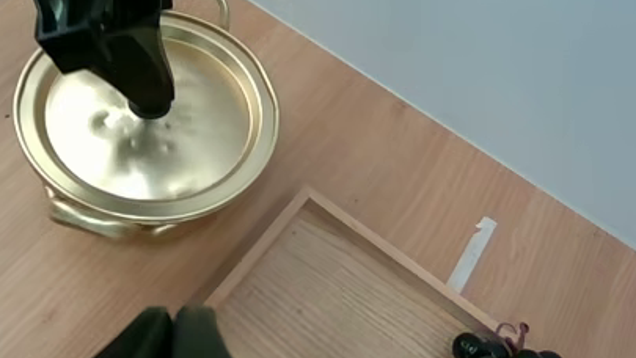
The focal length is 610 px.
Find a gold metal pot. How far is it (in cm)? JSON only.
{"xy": [121, 173], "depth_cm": 36.8}
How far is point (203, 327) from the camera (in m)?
0.11
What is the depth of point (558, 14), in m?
0.40
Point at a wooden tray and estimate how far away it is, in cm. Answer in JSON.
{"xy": [338, 327], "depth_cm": 40.5}
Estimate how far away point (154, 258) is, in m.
0.42
